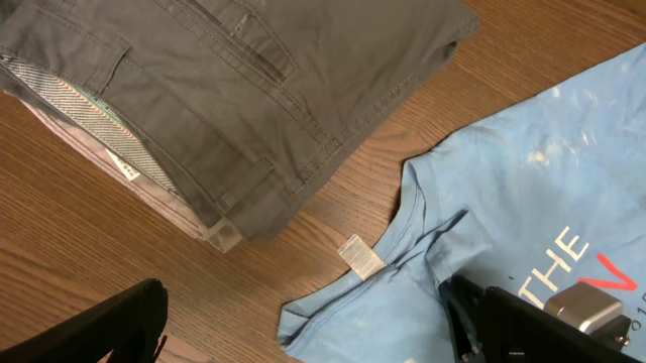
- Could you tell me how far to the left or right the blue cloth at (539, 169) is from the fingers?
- 22.4 centimetres to the right
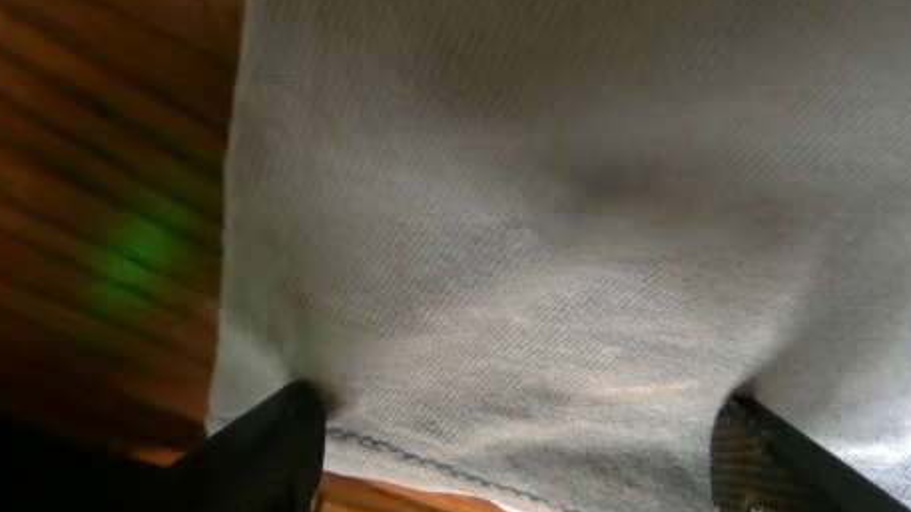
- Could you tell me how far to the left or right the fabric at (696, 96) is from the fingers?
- 1.8 centimetres to the right
